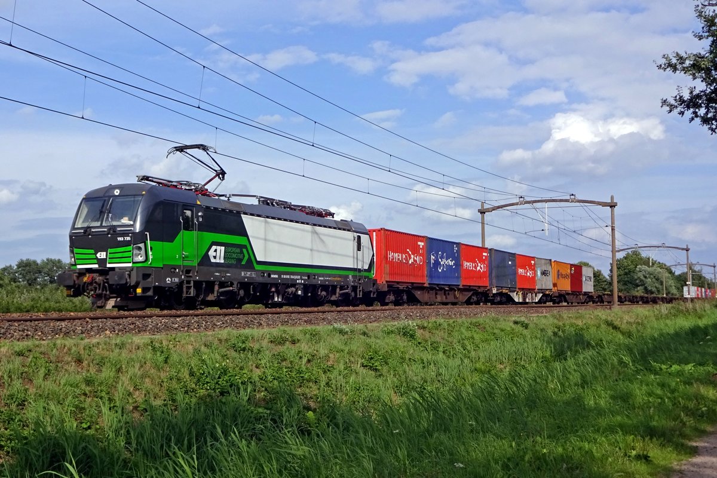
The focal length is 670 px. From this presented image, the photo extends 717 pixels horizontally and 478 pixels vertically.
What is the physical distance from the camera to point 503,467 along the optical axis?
6133mm

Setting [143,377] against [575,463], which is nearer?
[575,463]

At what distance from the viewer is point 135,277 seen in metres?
18.2

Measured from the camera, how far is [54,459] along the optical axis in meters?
7.84

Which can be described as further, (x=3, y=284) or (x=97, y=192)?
(x=3, y=284)

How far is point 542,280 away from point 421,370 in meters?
34.6

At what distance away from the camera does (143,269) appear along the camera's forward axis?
60.1 ft

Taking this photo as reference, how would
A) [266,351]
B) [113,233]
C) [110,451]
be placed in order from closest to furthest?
[110,451] < [266,351] < [113,233]

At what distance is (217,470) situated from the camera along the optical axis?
22.2ft

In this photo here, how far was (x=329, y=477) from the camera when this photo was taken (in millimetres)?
6203

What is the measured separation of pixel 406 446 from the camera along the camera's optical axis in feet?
23.7

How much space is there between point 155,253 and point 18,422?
10632 mm

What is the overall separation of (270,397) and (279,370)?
3.71ft

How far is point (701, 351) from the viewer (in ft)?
45.0

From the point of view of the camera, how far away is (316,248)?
86.8ft

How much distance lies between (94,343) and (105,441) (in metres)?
3.50

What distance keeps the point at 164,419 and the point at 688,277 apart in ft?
228

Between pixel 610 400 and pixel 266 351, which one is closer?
pixel 610 400

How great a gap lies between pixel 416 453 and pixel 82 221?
50.6 ft

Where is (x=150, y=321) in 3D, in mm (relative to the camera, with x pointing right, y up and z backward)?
(-4875, -1923, -15570)

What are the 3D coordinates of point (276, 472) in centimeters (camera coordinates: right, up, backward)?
(-81, -231, -659)

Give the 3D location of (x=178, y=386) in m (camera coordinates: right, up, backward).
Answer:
(-2.87, -2.36, -10.59)

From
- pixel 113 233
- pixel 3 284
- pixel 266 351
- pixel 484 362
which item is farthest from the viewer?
pixel 3 284
